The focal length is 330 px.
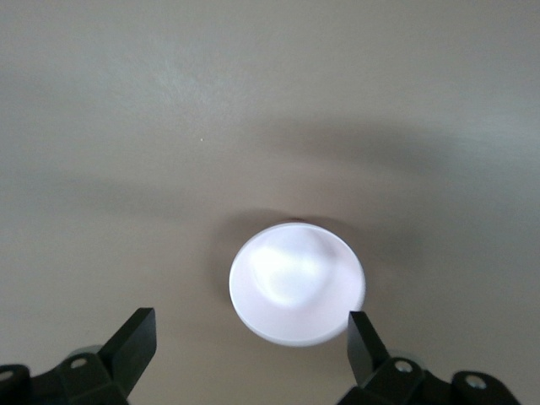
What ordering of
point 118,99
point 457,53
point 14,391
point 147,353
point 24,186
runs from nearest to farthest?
point 14,391
point 147,353
point 457,53
point 118,99
point 24,186

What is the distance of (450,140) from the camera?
289mm

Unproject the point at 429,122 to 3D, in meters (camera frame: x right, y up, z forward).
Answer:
(0.138, 0.073, 0.286)

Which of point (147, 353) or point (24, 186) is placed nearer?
point (147, 353)

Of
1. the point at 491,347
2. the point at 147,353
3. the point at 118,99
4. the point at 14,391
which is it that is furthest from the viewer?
the point at 491,347

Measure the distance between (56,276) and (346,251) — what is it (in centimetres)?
30.0

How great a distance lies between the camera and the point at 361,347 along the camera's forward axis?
12.5 centimetres

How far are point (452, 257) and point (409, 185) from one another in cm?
8.6

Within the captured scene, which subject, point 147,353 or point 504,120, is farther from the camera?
point 504,120

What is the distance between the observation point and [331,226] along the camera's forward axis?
0.314m

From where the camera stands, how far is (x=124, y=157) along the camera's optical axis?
30.6 cm

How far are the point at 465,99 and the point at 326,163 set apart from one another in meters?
0.130

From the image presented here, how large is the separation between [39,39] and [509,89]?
408 millimetres

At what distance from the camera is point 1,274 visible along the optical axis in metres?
0.342

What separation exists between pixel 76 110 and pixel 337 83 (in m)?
0.237

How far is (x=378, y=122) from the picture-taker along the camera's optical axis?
28.8 cm

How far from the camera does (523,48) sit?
269mm

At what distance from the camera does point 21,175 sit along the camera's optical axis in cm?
31.5

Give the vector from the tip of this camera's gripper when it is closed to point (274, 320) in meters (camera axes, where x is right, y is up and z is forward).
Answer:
(0.012, -0.049, 0.153)

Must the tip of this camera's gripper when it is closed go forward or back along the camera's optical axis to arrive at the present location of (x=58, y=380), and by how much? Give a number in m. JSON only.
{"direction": "back", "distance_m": 0.065}

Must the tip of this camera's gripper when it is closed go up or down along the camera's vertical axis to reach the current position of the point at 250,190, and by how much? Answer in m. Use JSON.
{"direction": "up", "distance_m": 0.077}

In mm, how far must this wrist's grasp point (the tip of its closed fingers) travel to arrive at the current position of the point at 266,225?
159

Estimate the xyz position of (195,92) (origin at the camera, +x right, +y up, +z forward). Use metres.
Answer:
(-0.068, 0.101, 0.289)

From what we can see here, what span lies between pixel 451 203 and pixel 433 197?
0.061ft

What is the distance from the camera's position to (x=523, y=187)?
0.973 ft

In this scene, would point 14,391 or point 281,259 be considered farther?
point 281,259

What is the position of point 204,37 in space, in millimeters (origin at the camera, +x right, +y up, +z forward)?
(-58, 144, 277)
